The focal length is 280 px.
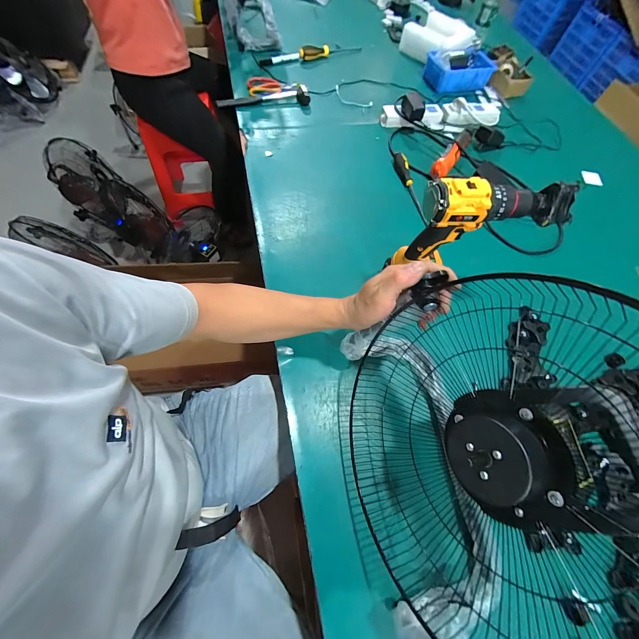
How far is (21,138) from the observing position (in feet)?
5.421

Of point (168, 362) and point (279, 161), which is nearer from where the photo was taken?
point (279, 161)

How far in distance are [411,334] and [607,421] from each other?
1.294 feet

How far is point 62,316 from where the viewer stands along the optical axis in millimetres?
213

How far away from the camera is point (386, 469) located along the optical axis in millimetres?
396

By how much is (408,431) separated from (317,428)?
0.145 metres

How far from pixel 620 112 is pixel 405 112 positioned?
1.712 meters

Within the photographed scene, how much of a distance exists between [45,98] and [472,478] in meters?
2.782

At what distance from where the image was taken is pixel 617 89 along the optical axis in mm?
1485

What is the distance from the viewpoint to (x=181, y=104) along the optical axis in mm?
1123

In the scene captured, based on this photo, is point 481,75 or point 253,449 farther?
point 481,75

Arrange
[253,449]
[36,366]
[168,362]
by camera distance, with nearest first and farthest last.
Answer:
[36,366]
[253,449]
[168,362]

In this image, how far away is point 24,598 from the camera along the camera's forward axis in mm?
162

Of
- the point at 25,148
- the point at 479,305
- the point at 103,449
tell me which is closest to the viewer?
the point at 103,449

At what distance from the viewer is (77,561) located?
196mm

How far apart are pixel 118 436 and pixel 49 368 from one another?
0.270ft

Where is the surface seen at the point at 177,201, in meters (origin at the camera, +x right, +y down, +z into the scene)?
(-0.716, -0.595, 1.402)

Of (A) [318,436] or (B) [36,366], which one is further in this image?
(A) [318,436]

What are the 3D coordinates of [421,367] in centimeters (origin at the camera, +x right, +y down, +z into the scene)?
(13.8, 6.5, 37.7)

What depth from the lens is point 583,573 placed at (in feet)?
1.302

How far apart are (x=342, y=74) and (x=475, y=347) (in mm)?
1052

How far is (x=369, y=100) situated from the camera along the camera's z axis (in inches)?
33.10

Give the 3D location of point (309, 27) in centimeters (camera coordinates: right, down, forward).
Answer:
(-4.0, -116.4, 110.7)
